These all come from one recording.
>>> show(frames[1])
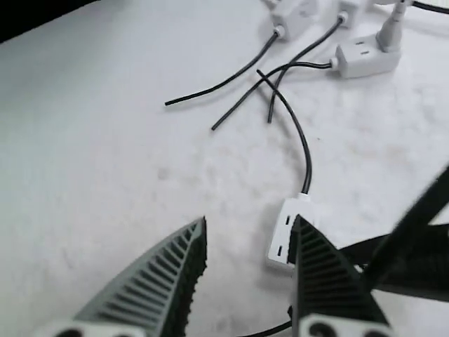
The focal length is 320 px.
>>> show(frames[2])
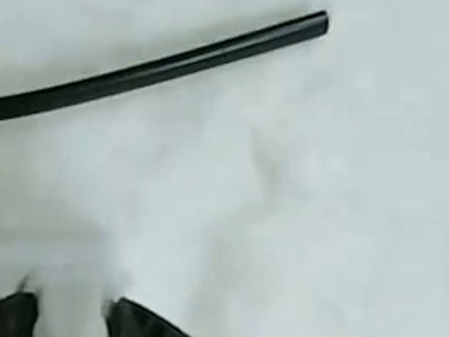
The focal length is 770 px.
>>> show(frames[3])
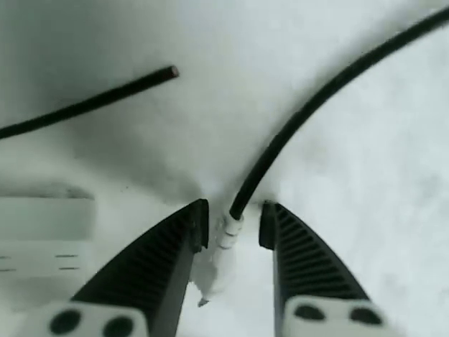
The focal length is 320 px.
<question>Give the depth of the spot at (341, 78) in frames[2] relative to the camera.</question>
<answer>roughly 13.7 centimetres</answer>
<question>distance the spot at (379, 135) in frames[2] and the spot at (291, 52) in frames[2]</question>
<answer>roughly 2.1 centimetres</answer>
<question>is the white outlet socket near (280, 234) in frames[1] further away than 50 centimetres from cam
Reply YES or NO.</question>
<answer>NO</answer>
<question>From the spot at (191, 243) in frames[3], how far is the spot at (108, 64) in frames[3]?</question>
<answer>roughly 6.6 centimetres</answer>
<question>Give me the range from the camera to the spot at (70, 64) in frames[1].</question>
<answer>roughly 36.6 centimetres</answer>
